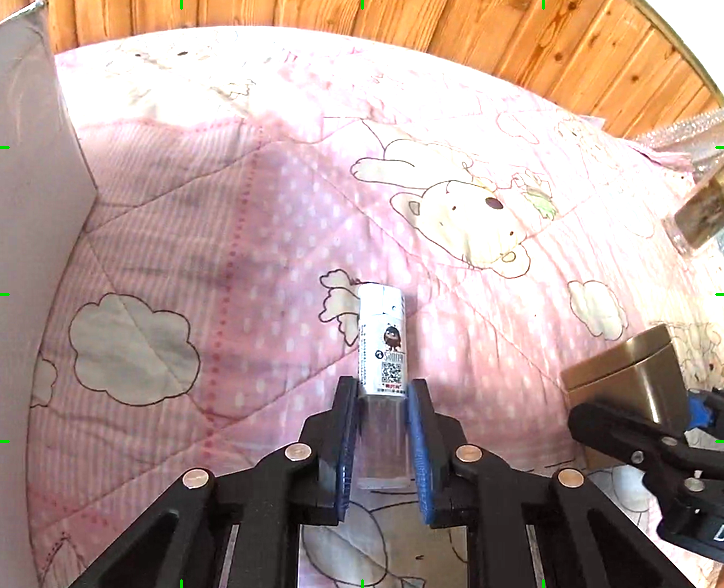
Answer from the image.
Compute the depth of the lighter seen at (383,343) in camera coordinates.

About 0.127 m

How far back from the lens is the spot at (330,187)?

About 0.173 m

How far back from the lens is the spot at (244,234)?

About 0.148 m

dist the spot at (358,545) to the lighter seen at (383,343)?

About 0.078 m

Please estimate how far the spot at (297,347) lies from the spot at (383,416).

About 0.042 m

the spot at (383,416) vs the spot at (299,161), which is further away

The spot at (299,161)

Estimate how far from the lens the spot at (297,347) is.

About 0.129 m

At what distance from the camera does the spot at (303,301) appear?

About 0.139 m

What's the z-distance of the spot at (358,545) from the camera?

About 0.097 m

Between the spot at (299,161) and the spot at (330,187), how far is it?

About 0.026 m

